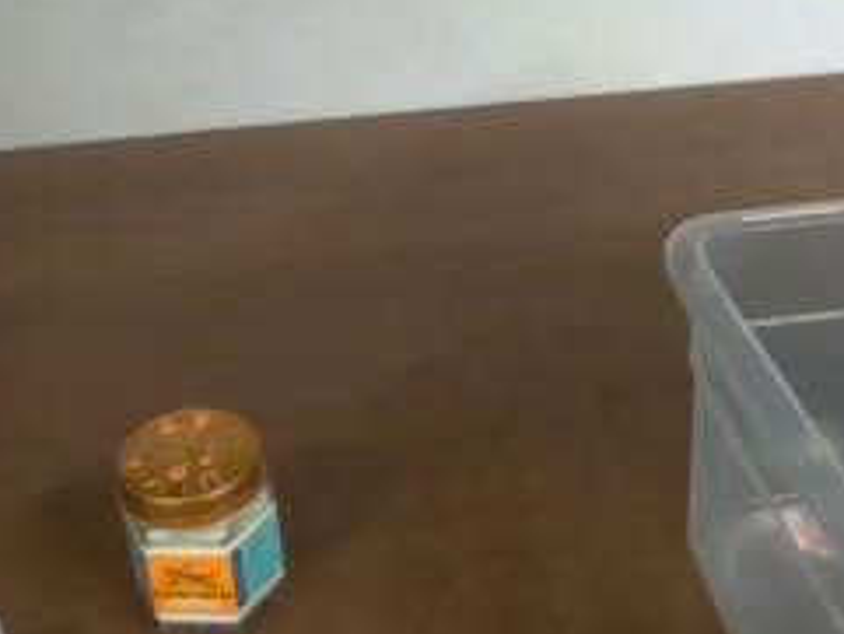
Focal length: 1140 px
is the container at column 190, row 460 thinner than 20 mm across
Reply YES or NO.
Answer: NO
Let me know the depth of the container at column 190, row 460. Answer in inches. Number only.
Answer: 12.0
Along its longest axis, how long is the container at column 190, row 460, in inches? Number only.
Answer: 2.4
